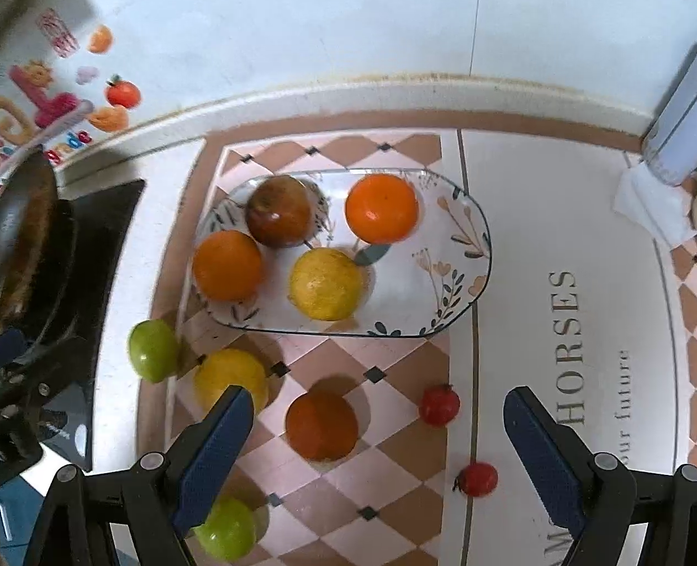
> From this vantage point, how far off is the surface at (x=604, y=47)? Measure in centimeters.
Relative to the camera, the surface at (x=604, y=47) sits at a depth of 22.3 cm.
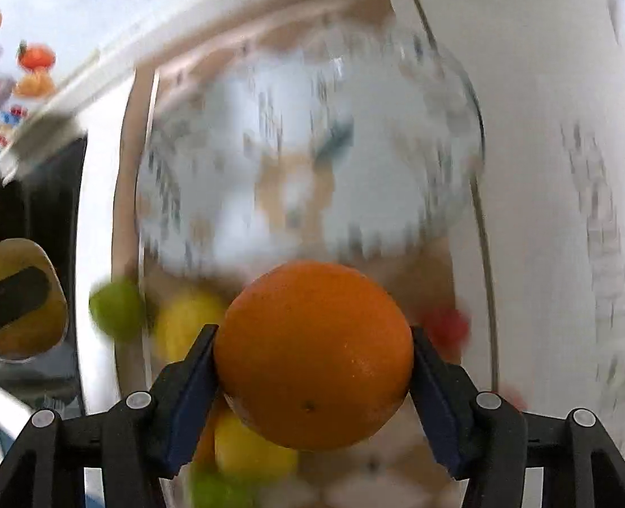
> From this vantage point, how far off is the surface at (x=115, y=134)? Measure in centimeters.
Relative to the camera, the surface at (x=115, y=134) sits at a depth of 35.0 cm.
